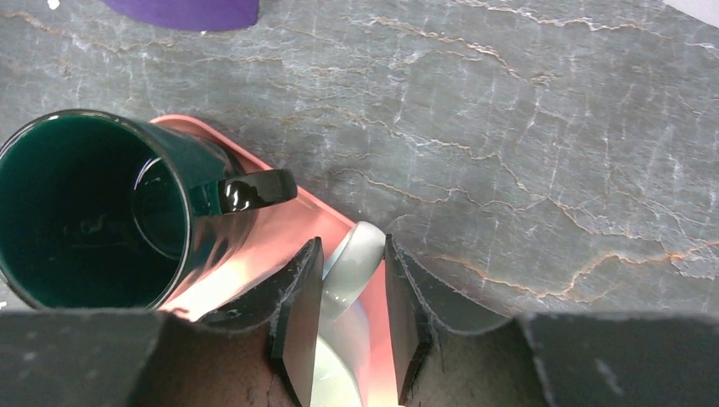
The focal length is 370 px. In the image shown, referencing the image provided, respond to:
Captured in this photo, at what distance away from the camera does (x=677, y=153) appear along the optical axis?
208 mm

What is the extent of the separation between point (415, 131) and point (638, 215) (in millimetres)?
139

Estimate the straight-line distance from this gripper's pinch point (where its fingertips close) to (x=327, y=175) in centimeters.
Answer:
8.4

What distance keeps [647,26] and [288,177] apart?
0.706 feet

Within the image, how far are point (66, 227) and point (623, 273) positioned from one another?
30.3cm

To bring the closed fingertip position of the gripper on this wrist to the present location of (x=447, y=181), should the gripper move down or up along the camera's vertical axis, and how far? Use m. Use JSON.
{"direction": "up", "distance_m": 0.030}

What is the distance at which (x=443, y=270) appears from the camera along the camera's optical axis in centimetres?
22.4

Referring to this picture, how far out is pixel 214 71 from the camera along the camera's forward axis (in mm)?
223

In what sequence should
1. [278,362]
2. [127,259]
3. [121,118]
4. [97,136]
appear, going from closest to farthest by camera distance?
[278,362]
[121,118]
[97,136]
[127,259]

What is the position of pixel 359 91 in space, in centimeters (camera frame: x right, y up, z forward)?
(0.1, 6.8, 21.8)

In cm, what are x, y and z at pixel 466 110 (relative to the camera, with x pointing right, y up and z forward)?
(6.4, 5.5, 21.4)

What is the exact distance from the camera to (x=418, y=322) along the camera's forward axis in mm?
70

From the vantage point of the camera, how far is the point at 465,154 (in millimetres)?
217

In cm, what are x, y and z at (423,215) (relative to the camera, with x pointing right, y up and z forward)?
(4.0, -0.7, 22.2)

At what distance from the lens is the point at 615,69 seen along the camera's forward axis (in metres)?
0.206

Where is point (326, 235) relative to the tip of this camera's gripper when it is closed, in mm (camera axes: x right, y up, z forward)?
(-17, -2, 74)

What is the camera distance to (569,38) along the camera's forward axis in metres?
0.206

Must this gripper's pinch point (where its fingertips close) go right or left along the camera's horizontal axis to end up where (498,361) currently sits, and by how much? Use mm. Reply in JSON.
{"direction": "right", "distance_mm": 16}

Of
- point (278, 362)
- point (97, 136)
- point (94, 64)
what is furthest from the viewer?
point (94, 64)

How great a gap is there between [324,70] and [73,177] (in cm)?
14.1

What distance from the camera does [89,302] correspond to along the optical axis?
0.533 ft

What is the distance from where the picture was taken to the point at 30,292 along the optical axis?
0.495 feet

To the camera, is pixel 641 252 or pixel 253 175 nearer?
pixel 253 175

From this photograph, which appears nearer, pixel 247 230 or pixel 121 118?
pixel 121 118

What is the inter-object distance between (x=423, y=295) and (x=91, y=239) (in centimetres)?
18.3

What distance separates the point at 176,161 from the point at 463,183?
0.504ft
